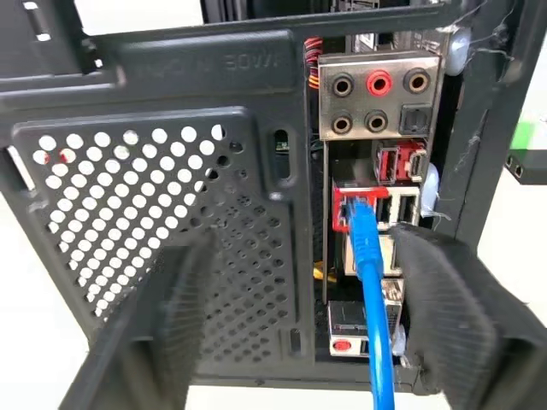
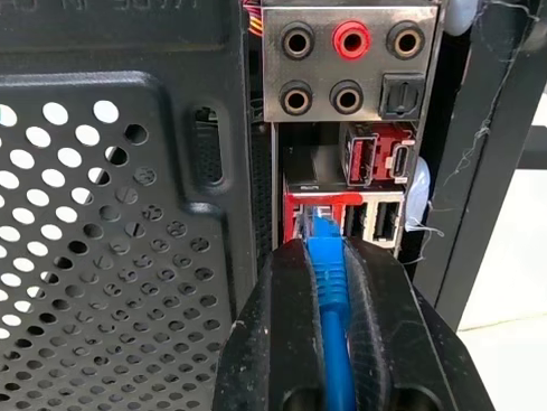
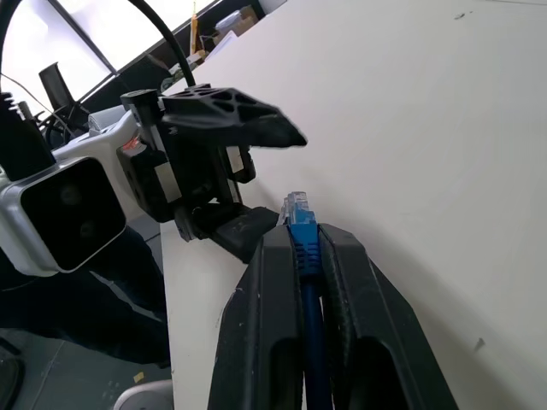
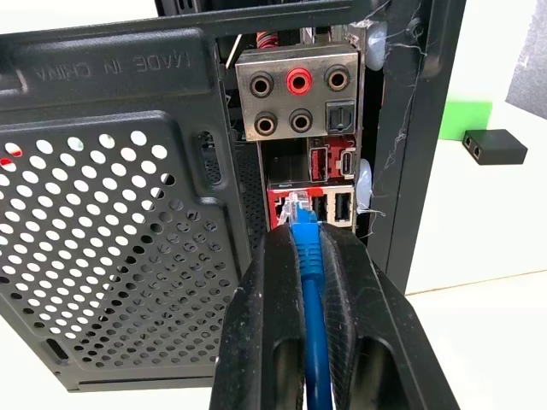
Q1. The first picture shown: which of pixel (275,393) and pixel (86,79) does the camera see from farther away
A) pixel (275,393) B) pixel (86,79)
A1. A

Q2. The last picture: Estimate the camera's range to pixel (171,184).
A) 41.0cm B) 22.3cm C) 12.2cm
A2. C

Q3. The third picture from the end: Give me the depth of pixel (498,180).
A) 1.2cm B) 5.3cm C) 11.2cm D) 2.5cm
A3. C

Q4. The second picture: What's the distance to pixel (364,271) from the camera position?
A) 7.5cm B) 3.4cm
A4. A

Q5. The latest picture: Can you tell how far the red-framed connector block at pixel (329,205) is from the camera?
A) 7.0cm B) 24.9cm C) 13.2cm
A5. C

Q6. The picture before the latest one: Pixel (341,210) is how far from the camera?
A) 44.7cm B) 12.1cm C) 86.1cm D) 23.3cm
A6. D

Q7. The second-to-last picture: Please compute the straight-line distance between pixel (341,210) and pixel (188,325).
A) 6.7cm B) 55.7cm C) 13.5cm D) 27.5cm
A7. C

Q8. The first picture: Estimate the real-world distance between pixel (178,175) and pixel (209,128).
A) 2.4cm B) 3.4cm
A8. A

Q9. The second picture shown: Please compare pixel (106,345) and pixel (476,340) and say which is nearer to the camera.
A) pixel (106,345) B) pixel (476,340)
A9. A

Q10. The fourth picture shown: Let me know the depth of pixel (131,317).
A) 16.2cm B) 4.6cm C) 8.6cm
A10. A

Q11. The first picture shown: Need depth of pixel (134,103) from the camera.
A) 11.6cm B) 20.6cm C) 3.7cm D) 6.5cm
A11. A

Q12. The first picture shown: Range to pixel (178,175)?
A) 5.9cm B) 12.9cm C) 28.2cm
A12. B

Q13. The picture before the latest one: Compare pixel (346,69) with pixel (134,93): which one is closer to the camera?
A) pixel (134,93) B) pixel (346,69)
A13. A

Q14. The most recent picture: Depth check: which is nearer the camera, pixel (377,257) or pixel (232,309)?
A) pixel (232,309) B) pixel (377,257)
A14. A

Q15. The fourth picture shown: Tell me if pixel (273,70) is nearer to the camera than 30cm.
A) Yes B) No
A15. A

